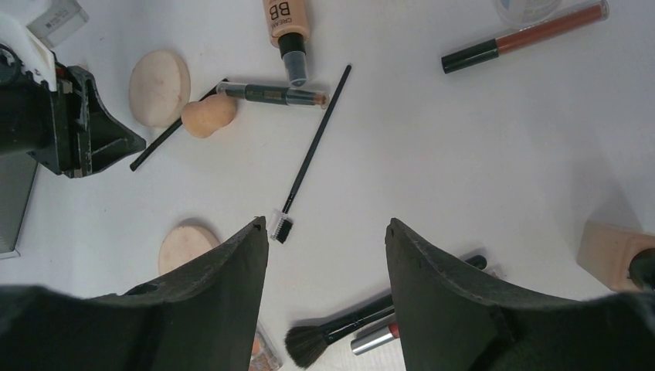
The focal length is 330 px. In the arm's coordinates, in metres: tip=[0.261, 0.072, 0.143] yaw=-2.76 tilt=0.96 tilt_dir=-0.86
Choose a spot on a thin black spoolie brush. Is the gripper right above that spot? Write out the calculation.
Thin black spoolie brush: pixel (280, 222)
Spot straight below the gripper: (397, 204)
Offset right in the image ≈ -0.111 m
Offset up in the image ≈ -0.019 m
Image right, in the arm's axes = (cos(yaw), sin(yaw)) = (cos(-2.76), sin(-2.76)) = (-0.928, -0.372)
Image up, in the arm's axes = (-sin(yaw), cos(yaw)) = (0.372, -0.928)
Move = offset right × image right + offset up × image up = -0.111 × (-0.928, -0.372) + (-0.019) × (0.372, -0.928) = (0.096, 0.059) m
Goal = tip + move = (0.261, 0.072) + (0.096, 0.059) = (0.357, 0.131) m
Distance to move = √(0.096² + 0.059²) = 0.113 m
Lined up (within 0.02 m)? 0.113 ≥ 0.02, so no
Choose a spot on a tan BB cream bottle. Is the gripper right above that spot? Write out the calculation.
Tan BB cream bottle: pixel (290, 31)
Spot straight below the gripper: (397, 204)
Offset right in the image ≈ -0.088 m
Offset up in the image ≈ 0.149 m
Image right, in the arm's axes = (cos(yaw), sin(yaw)) = (cos(-2.76), sin(-2.76)) = (-0.928, -0.372)
Image up, in the arm's axes = (-sin(yaw), cos(yaw)) = (0.372, -0.928)
Move = offset right × image right + offset up × image up = -0.088 × (-0.928, -0.372) + 0.149 × (0.372, -0.928) = (0.137, -0.106) m
Goal = tip + move = (0.261, 0.072) + (0.137, -0.106) = (0.398, -0.034) m
Distance to move = √(0.137² + (-0.106)²) = 0.173 m
Lined up (within 0.02 m)? 0.173 ≥ 0.02, so no
